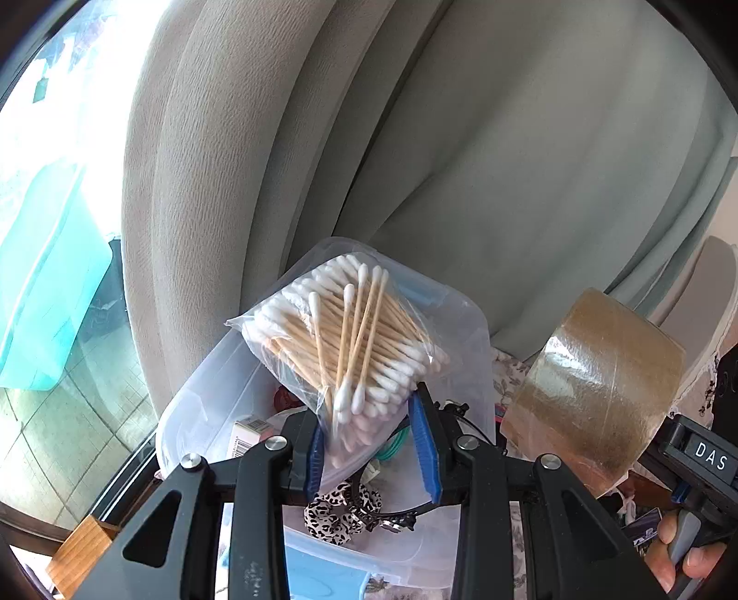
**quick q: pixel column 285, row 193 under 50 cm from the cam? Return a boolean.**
true

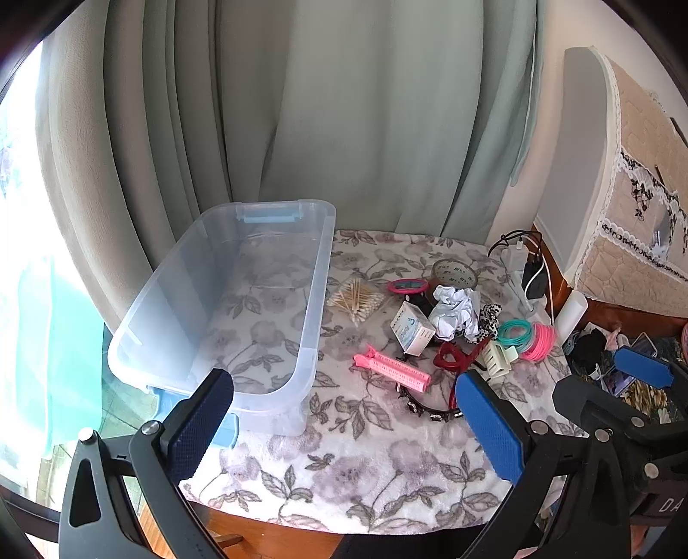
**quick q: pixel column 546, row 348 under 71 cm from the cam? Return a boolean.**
true

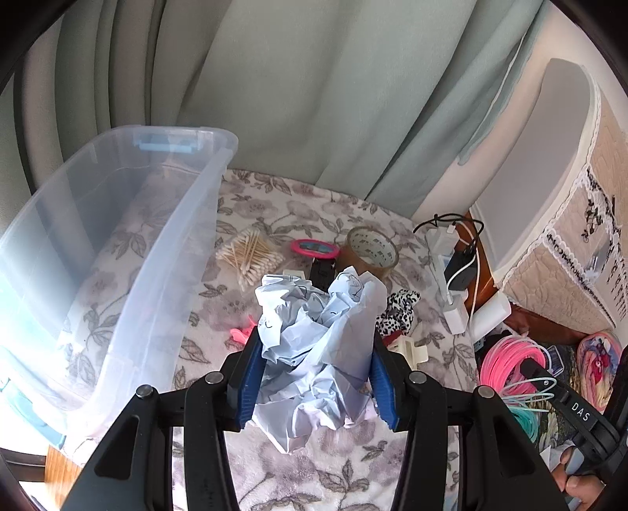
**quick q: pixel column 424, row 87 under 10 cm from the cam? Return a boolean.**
false

